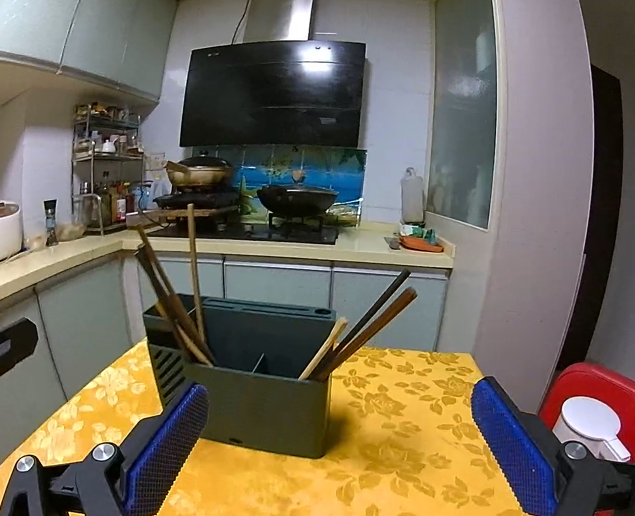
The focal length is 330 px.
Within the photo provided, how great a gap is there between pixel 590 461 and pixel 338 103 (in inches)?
58.56

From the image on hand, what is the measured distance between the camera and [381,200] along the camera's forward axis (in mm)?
1542

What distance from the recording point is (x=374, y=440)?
36.1 centimetres

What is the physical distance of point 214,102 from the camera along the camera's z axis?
1.37 metres

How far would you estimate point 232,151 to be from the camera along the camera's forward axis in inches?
60.92

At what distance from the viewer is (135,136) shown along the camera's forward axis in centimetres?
146.0

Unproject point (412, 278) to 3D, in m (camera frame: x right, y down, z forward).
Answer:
(0.308, 0.064, 1.032)

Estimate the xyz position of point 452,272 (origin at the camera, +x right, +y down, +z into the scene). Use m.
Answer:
(0.435, 0.041, 0.996)

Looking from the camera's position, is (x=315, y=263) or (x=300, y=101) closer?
(x=315, y=263)

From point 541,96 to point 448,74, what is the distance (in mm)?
613

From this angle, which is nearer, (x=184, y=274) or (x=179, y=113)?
(x=184, y=274)

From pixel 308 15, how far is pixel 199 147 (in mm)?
862

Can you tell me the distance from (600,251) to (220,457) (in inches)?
85.56

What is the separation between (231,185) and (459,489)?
1558mm

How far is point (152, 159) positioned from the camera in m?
1.57

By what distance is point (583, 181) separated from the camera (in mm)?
654

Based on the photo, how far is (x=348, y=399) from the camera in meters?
0.45

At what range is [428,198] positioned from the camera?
145.4 centimetres

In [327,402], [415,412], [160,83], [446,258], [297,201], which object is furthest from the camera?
[160,83]

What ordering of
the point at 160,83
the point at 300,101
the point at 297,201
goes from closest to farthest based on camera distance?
the point at 297,201
the point at 300,101
the point at 160,83

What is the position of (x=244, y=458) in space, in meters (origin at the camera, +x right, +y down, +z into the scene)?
(-0.089, 0.229, 0.323)

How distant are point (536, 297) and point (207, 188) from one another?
121.7 cm

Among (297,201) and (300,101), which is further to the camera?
(300,101)
